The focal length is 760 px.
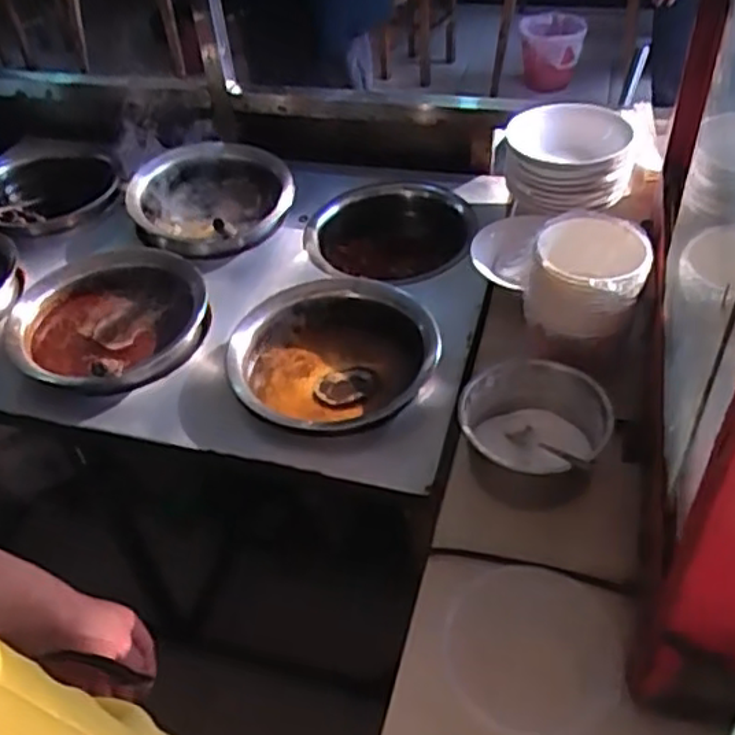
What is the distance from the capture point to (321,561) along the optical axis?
45.68 inches

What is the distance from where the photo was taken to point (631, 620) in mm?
716

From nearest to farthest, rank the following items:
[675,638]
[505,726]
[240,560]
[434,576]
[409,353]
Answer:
1. [675,638]
2. [505,726]
3. [434,576]
4. [409,353]
5. [240,560]

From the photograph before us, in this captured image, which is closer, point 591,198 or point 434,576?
point 434,576

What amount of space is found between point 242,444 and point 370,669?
1.869 feet

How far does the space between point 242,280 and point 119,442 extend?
1.137 feet

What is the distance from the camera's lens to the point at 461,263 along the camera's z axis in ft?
3.541

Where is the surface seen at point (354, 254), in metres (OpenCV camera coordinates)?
(-0.023, -0.201, 1.361)

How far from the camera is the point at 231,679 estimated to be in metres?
1.367

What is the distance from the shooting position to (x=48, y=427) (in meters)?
0.991

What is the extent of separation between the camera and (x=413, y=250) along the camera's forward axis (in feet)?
4.263

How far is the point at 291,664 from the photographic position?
1.335 meters

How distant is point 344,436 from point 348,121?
1.975 feet

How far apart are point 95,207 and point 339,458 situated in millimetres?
792

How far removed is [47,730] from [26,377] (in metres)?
0.755

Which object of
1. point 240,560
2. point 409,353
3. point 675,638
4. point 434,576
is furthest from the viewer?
point 240,560

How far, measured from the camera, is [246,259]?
1.240 meters

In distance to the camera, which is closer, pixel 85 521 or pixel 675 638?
pixel 675 638

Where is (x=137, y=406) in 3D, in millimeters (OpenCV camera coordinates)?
(-294, 50, 980)

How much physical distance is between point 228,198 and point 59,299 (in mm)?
363

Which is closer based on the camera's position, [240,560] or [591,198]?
[591,198]

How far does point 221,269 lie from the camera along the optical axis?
48.11 inches

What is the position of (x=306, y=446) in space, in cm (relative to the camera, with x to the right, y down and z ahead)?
(-7.3, 9.5, 91.7)
